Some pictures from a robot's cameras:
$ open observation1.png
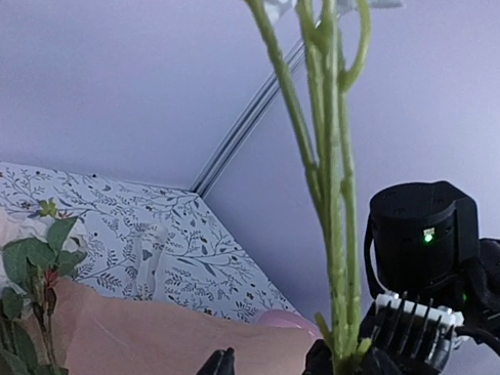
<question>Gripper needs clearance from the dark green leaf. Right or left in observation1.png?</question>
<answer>Right.</answer>
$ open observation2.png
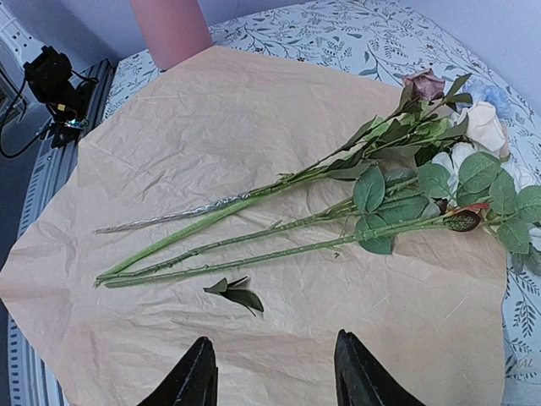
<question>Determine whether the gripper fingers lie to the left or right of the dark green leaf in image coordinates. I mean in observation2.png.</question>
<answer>Left.</answer>
